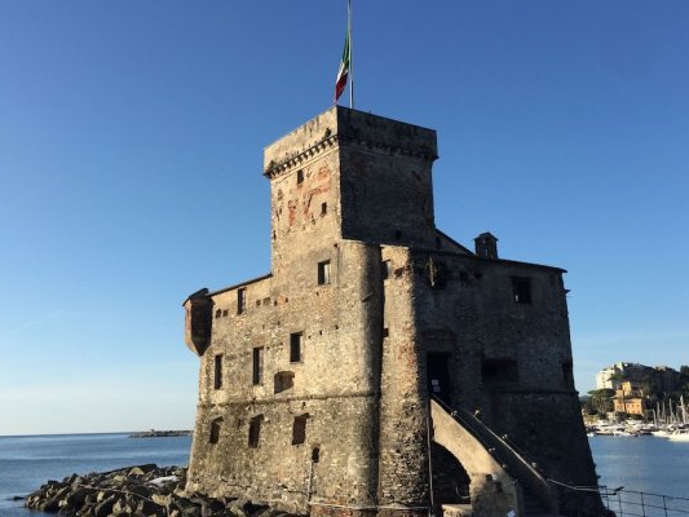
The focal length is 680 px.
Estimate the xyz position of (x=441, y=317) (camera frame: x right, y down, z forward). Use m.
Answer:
(3.62, 2.20, 25.73)

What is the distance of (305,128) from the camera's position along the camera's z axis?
99.9 feet

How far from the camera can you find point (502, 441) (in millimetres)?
22944

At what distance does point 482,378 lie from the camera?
2684 centimetres

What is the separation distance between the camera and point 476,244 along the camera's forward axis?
33.2 metres

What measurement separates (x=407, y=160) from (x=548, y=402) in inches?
463

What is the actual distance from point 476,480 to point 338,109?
1573 centimetres

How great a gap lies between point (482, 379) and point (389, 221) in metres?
7.63

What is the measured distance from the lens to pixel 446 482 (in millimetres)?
23788

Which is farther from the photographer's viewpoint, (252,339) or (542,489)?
(252,339)

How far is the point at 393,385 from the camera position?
25.2m

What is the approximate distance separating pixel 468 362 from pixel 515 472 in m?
5.08

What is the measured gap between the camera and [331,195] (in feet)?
94.0

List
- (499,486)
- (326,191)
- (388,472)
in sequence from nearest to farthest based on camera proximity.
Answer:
(499,486)
(388,472)
(326,191)

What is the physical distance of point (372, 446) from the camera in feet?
82.3

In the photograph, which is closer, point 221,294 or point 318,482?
point 318,482

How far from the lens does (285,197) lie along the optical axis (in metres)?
31.7

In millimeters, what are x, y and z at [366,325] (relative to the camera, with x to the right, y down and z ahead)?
(835, 2544, 26190)

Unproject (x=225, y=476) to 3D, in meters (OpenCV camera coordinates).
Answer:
(-5.68, 10.40, 32.47)

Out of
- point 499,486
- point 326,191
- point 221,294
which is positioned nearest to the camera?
point 499,486

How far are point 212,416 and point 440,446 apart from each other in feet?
49.5

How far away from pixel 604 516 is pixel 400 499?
8.46 m

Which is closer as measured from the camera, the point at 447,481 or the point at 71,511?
the point at 447,481
